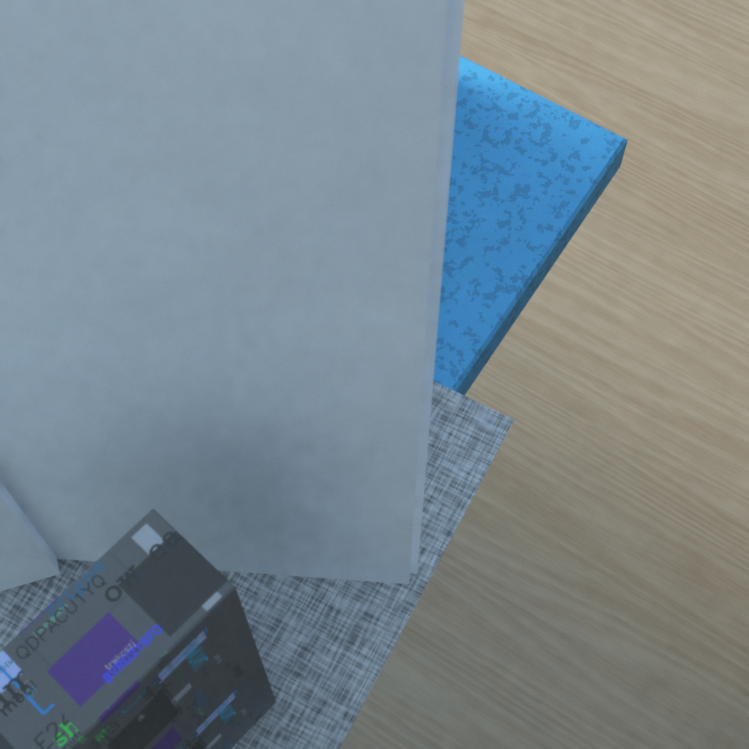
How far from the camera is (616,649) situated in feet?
3.996

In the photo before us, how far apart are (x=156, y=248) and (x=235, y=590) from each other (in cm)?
13.0

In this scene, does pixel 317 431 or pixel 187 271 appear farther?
pixel 317 431

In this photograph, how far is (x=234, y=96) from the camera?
0.940ft

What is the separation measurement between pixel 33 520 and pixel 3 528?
0.023 metres

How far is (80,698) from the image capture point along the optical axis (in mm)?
408

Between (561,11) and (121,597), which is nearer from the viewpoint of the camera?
(121,597)

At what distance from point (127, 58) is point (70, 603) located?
206 mm

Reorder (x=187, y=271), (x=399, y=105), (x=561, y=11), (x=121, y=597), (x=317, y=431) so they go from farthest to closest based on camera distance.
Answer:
(x=561, y=11), (x=317, y=431), (x=121, y=597), (x=187, y=271), (x=399, y=105)

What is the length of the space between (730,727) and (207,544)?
766 millimetres

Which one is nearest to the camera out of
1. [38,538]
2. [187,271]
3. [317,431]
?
[187,271]

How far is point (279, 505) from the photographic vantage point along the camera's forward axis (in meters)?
0.525

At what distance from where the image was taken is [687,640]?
122.2 centimetres

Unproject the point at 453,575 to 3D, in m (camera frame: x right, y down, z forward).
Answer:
(0.075, 0.192, 1.250)

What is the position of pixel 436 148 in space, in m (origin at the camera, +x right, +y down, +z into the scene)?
(0.014, -0.051, 0.298)

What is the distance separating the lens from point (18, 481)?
52.3 cm

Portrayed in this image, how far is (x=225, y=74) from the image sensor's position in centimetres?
28.0

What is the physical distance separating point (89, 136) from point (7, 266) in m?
0.074

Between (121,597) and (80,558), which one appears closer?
(121,597)

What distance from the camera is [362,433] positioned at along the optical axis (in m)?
0.452

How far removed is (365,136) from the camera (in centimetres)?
29.6

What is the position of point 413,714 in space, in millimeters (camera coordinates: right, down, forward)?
(35, 309, 1194)

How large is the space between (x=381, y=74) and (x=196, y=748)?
1.110 ft
